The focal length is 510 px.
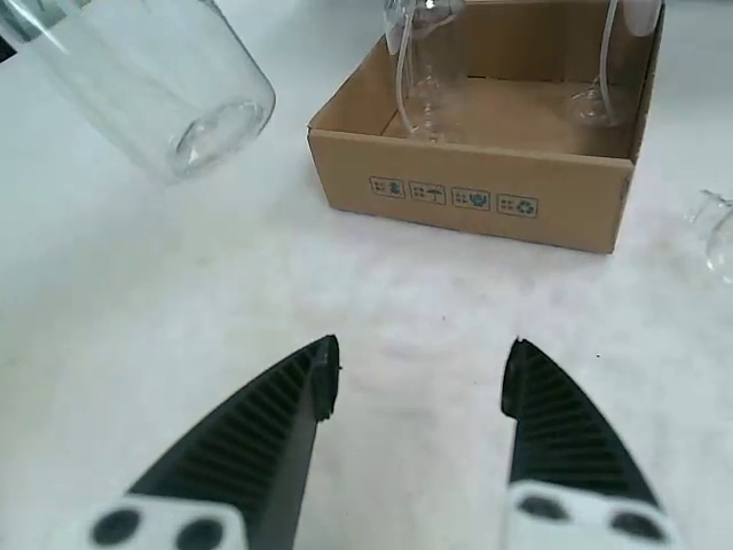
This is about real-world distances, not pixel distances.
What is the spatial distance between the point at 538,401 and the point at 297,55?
1.524ft

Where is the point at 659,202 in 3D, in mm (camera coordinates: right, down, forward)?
(155, -40, 284)

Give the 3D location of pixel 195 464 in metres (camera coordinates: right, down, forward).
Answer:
(-0.030, 0.032, 0.087)

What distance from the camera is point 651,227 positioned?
273 mm

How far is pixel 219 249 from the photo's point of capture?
12.83 inches

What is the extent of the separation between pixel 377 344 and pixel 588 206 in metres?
0.117

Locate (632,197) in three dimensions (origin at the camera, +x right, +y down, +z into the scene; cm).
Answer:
(14.3, -4.3, 28.9)

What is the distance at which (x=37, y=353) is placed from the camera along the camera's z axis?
0.285 metres

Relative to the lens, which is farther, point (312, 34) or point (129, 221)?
point (312, 34)

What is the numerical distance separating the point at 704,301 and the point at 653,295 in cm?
2.1

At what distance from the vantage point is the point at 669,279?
25.0cm

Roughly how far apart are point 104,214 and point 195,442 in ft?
1.071

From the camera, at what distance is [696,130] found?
0.320 metres

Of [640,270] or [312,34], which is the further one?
[312,34]

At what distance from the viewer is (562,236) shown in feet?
0.821

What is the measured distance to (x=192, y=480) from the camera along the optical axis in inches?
3.27

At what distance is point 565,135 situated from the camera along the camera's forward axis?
0.331m

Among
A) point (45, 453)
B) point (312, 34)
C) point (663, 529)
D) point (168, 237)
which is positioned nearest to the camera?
point (663, 529)

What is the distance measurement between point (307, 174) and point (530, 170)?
0.184 m

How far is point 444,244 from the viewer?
0.938ft

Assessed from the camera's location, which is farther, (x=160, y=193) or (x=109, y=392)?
(x=160, y=193)

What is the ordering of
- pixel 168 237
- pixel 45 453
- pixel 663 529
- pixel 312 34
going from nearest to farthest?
pixel 663 529, pixel 45 453, pixel 168 237, pixel 312 34

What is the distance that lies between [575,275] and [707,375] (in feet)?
0.238
